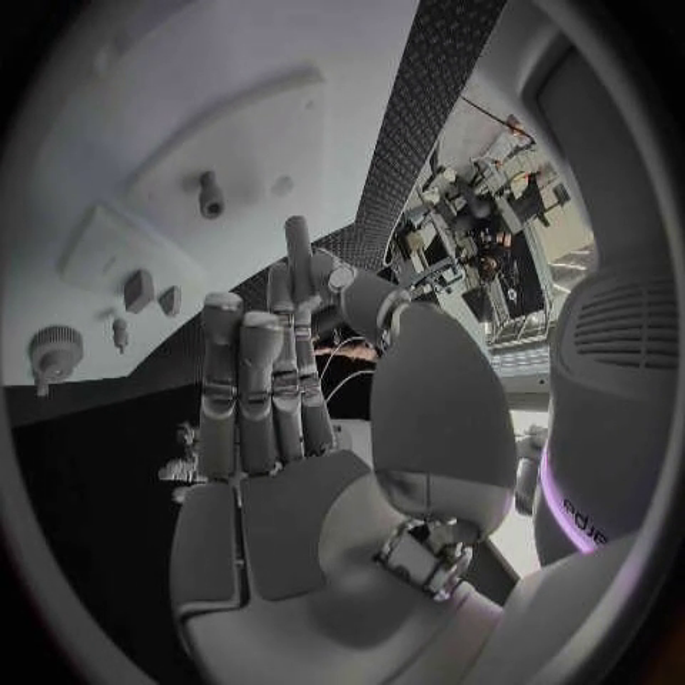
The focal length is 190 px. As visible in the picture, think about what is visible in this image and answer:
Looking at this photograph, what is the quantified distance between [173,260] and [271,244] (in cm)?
9.4

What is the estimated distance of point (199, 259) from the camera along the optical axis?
0.126 metres

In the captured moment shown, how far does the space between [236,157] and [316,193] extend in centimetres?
8.0

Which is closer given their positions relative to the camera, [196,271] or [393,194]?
[196,271]

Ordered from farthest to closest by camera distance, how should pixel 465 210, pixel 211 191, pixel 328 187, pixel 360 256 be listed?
1. pixel 465 210
2. pixel 360 256
3. pixel 328 187
4. pixel 211 191

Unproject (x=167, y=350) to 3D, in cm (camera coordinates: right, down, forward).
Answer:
(-26.2, 1.2, 22.3)

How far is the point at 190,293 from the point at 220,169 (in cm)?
12.0

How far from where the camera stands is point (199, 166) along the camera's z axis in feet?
0.216

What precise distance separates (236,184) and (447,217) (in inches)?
95.77

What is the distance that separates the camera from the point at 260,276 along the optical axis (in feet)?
0.719

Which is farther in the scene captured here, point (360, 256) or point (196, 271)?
point (360, 256)

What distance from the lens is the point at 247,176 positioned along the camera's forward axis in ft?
0.301

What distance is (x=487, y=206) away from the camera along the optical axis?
147.4cm

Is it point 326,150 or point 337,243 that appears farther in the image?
point 337,243

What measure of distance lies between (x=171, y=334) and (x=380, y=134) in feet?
0.960

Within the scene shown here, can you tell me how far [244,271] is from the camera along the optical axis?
18.9 cm

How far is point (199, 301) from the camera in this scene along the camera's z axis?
177 millimetres

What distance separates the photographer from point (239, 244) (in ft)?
0.474

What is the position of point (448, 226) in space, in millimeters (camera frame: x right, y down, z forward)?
(1245, -1043, 1843)

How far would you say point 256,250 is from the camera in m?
0.168

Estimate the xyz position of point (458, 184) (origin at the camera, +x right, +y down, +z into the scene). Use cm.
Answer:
(131.4, -137.4, 161.7)

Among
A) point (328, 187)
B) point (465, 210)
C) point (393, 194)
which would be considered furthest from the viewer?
point (465, 210)

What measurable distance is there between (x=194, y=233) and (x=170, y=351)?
0.731ft
